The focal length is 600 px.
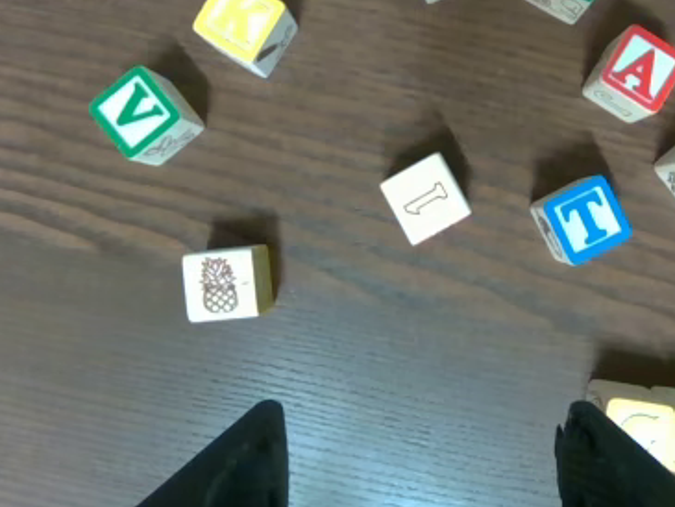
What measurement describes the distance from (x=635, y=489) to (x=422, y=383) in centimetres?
22.9

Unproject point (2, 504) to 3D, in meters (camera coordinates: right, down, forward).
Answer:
(-0.160, 0.121, 0.319)

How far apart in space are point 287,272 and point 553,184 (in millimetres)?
134

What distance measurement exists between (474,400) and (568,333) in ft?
0.18

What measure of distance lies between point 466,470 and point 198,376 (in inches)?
5.40

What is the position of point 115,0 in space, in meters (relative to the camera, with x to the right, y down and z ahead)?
(-0.105, -0.121, 0.297)

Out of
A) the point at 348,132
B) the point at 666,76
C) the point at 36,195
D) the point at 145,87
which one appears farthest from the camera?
the point at 36,195

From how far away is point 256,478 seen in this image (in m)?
0.08

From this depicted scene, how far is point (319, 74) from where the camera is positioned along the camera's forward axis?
0.29m

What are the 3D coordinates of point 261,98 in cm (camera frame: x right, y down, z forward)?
(-3.5, -7.4, 29.1)

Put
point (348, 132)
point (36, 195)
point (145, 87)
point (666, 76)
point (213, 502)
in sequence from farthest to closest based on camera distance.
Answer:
point (36, 195) > point (348, 132) > point (145, 87) > point (666, 76) > point (213, 502)

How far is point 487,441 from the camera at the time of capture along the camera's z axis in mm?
288

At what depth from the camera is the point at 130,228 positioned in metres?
0.30

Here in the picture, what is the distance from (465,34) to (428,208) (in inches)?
3.58

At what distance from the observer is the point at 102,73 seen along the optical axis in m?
0.30

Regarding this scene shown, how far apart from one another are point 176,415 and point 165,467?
0.085ft

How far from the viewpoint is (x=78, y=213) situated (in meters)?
0.30

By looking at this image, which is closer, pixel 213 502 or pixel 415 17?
pixel 213 502

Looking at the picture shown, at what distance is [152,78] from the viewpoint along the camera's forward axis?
267mm

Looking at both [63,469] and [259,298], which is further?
[63,469]

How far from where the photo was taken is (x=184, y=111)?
0.27 meters

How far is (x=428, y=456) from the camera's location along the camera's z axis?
29.2 centimetres
